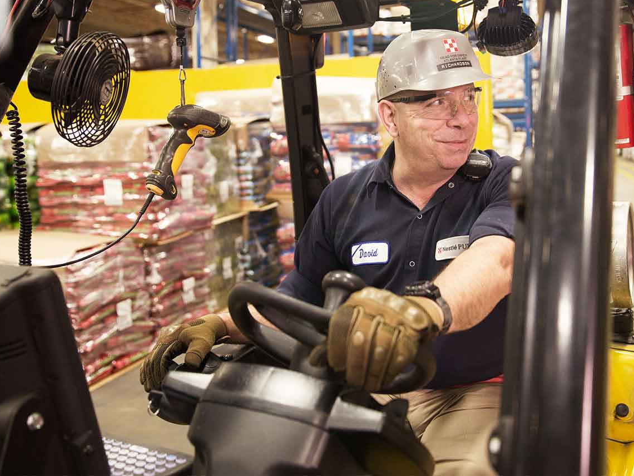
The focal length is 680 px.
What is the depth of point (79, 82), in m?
1.713
